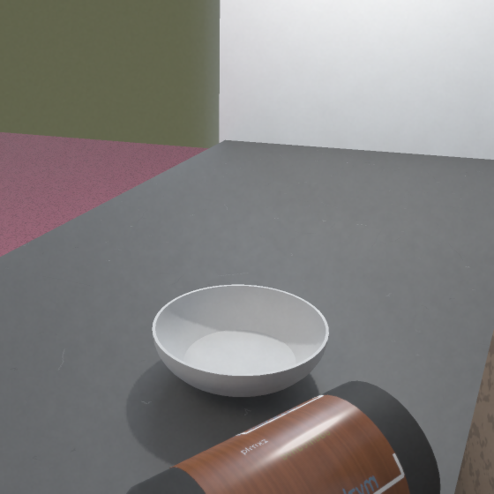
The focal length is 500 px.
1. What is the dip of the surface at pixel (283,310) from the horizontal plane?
62°
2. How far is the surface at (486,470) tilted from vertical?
0°
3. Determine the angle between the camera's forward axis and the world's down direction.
68°
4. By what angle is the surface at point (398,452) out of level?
42°
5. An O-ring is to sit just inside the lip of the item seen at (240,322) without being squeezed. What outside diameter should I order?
88 millimeters
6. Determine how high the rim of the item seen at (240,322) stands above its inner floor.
22 millimeters
